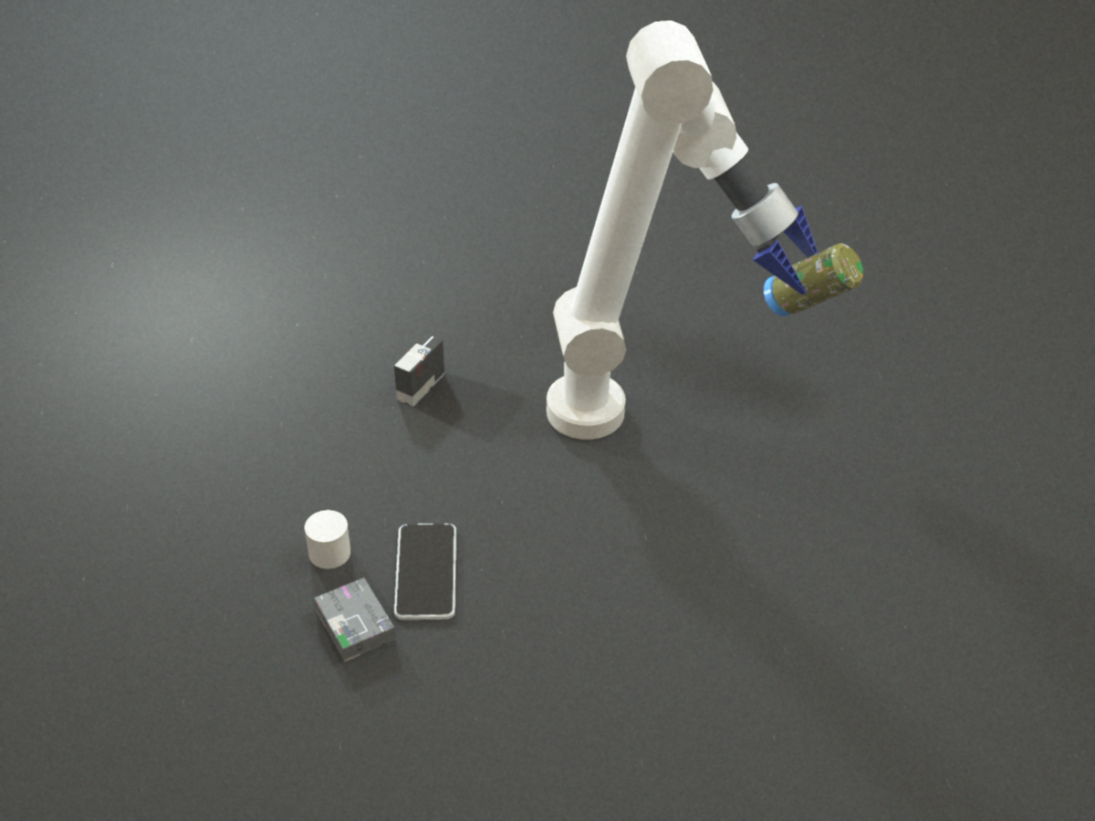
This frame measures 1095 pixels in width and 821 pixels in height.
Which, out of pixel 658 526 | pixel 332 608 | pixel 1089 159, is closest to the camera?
pixel 332 608

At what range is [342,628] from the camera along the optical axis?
1.68 metres

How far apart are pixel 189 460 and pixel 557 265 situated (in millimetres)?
683

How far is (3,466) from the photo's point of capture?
6.257 feet

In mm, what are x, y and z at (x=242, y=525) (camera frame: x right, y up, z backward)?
(-403, -152, -1834)

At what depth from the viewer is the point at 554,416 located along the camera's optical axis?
195.9cm

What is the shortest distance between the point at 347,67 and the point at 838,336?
115.2 cm

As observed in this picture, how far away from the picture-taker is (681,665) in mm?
1681

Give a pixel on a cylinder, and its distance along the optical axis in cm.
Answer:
(328, 539), 175.0 cm

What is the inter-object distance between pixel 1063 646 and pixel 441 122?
1.45m

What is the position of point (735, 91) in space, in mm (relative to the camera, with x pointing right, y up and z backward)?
(359, 610, -2660)

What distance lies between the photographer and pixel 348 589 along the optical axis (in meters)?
1.73

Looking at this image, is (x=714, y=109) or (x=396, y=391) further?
(x=396, y=391)

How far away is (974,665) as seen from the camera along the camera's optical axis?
1.69 metres

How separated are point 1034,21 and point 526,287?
1.38 meters

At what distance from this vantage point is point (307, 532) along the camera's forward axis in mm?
1759

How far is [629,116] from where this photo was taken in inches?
65.78
